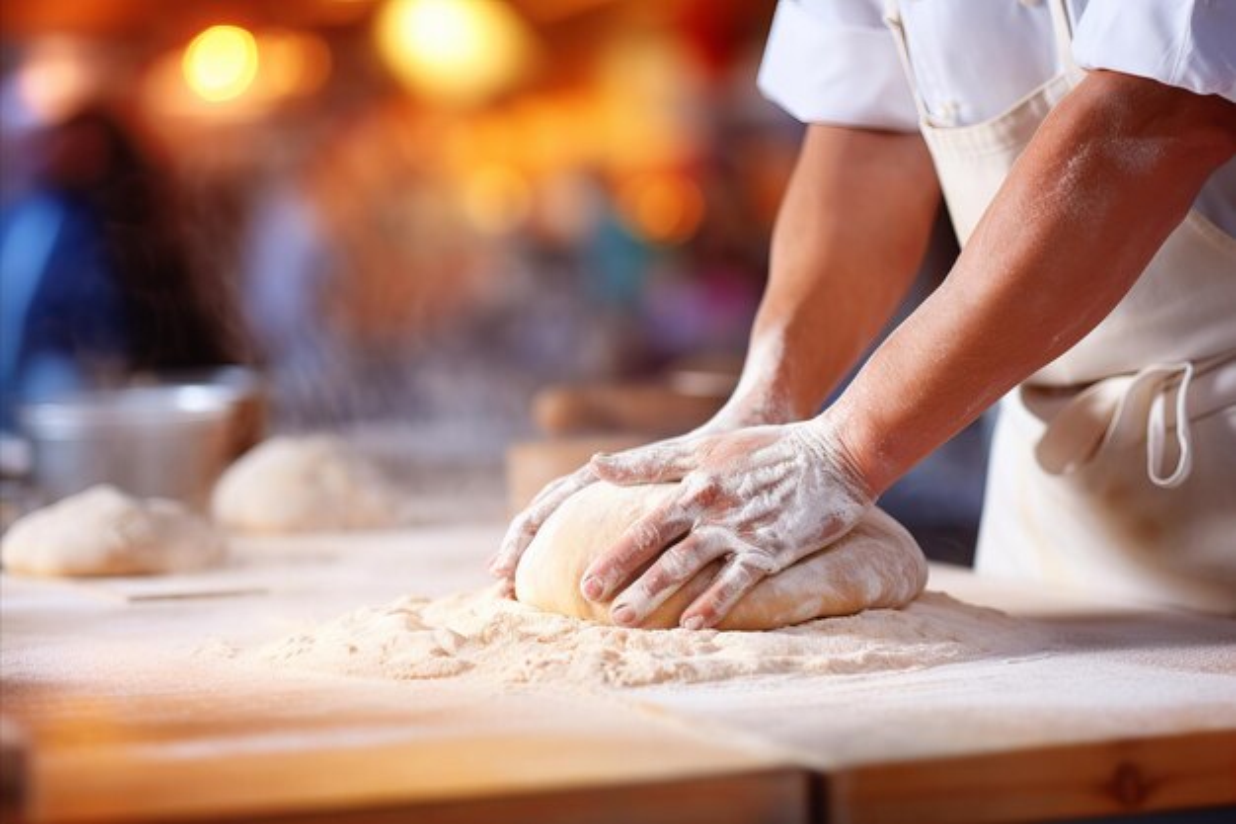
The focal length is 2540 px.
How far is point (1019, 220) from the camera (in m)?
1.54
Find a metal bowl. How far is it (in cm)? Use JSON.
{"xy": [133, 441], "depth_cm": 229.9}
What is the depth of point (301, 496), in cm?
234.7
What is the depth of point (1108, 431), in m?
1.81
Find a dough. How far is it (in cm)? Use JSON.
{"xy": [761, 609], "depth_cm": 156.0}
